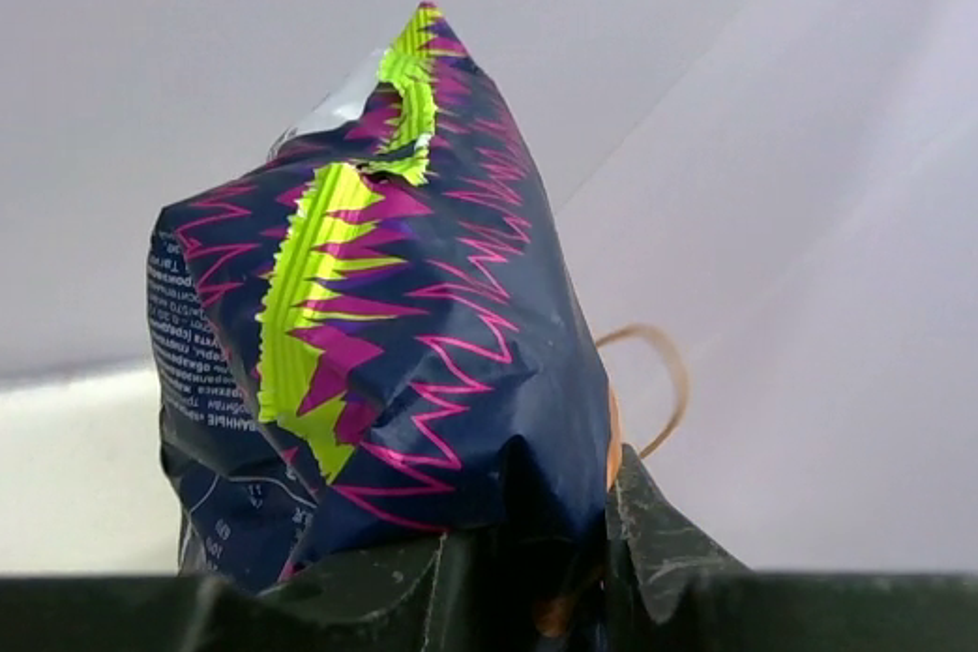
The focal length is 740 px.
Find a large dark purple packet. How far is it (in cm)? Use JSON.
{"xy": [381, 375], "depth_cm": 9.3}
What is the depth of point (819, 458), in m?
0.81
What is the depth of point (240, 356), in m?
0.10
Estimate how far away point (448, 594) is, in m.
0.07
